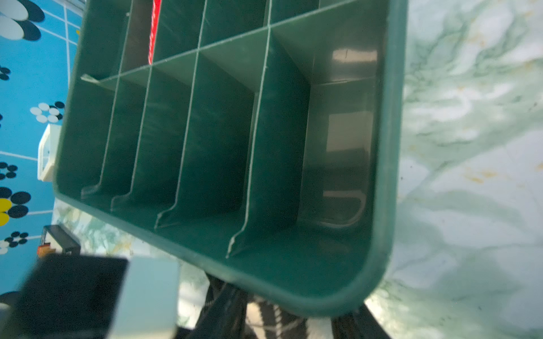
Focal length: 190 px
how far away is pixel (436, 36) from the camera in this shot About 5.0 inches
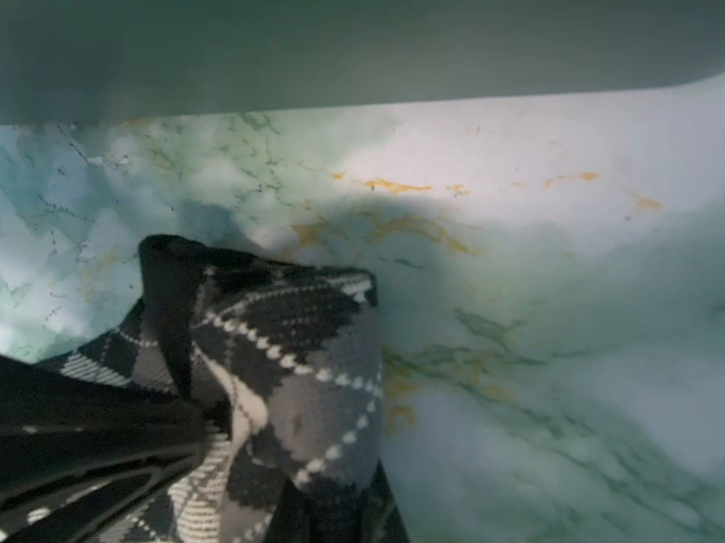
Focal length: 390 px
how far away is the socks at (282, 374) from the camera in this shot About 3.0 inches
